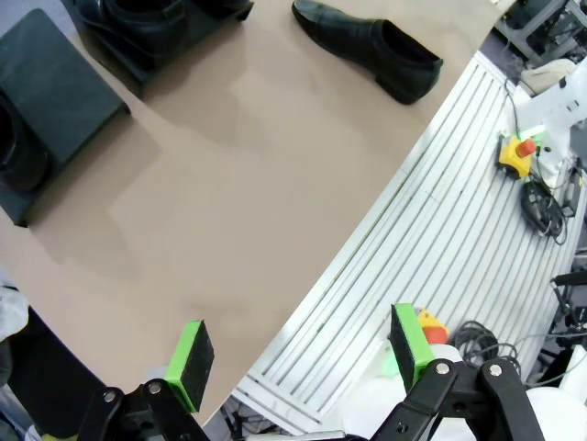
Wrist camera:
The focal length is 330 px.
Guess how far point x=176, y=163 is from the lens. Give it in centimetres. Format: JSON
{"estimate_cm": 42.7}
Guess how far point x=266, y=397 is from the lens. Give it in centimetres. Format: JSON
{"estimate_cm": 52.5}
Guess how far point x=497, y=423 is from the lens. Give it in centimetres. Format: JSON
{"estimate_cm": 7.2}
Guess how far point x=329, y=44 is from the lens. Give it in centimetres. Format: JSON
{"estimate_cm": 49.6}
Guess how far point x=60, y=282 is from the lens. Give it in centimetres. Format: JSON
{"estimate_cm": 36.6}
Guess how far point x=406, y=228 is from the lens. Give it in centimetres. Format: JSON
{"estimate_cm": 62.9}
